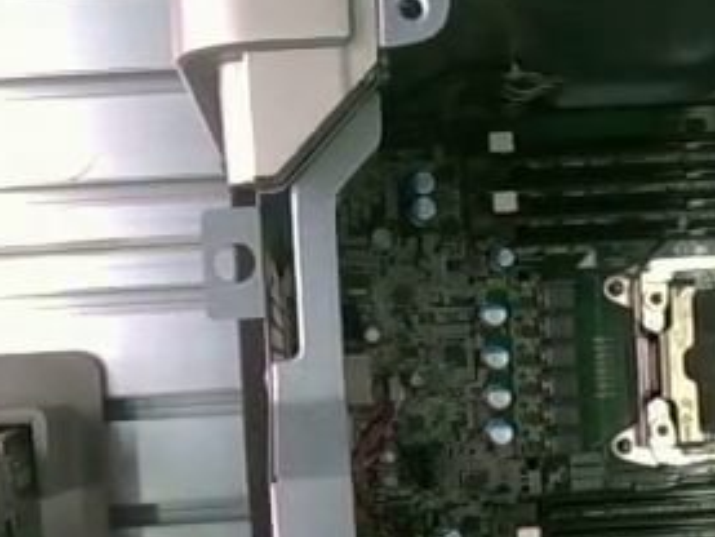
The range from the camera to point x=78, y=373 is 37 cm.
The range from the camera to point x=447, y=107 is 35 cm.
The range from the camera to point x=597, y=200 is 36 cm.
